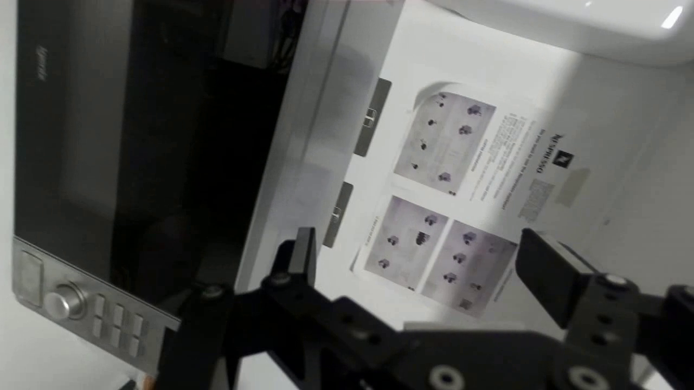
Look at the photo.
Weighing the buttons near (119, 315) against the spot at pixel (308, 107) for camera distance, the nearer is the spot at pixel (308, 107).
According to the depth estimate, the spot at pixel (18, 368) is 47.9cm from the camera.
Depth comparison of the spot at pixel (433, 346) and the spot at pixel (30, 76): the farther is the spot at pixel (30, 76).
